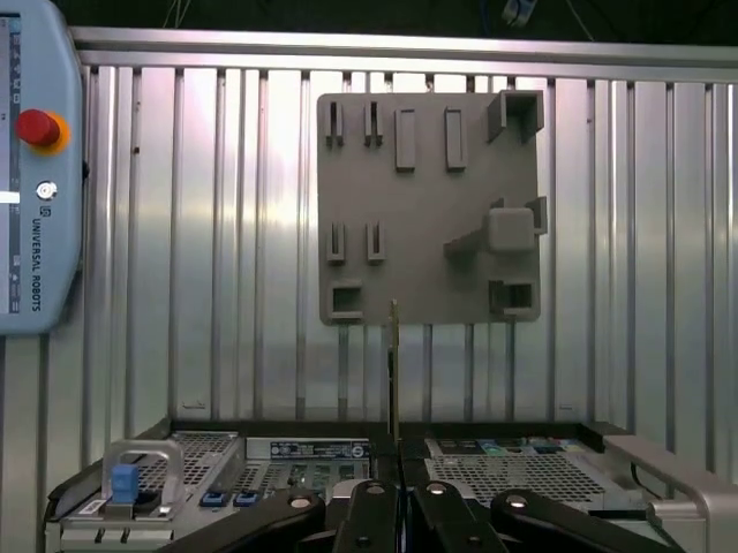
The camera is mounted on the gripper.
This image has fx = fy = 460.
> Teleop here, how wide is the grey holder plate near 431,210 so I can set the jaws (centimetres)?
20.1
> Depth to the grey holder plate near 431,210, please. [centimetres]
42.7
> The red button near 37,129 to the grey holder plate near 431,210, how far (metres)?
0.341
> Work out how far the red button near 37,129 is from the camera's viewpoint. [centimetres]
37.2
